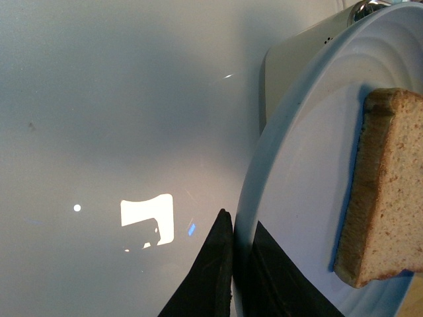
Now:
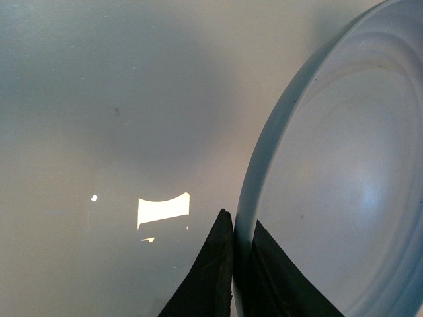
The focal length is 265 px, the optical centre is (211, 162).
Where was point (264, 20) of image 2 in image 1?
[183, 22]
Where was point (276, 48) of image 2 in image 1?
[199, 49]
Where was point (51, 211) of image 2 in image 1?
out of view
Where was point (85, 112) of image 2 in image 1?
out of view
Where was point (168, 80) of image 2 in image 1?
[83, 90]
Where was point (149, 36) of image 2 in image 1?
[58, 48]
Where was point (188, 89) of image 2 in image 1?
[106, 97]
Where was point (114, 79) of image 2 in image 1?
[22, 94]
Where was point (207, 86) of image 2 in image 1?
[127, 92]
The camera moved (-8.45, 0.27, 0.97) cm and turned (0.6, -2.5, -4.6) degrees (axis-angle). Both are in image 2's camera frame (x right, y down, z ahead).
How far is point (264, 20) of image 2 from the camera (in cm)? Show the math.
Match in image 1: (183, 22)
Lens distortion: small
Without the rotation = (183, 22) rotated by (-0.6, 2.5, 4.6) degrees = (206, 25)
Parallax in x = 206 - 264 = -58 px
Pixels from centre = 206 - 211 = -5 px
Depth = (focal length × move right - pixels from centre × move ahead) / parallax = (265 × (-8.45) - (-5) × 0.97) / (-58) = (-2239.25 - (-4.85)) / (-58) = -2234.4 / (-58) = 38.5 cm
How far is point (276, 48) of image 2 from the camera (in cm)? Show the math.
Match in image 1: (199, 49)
Lens distortion: small
Without the rotation = (199, 49) rotated by (-0.6, 2.5, 4.6) degrees = (220, 52)
Parallax in x = 220 - 276 = -56 px
Pixels from centre = 220 - 211 = 9 px
Depth = (focal length × move right - pixels from centre × move ahead) / parallax = (265 × (-8.45) - 9 × 0.97) / (-56) = (-2239.25 - 8.73) / (-56) = -2247.98 / (-56) = 40.1 cm
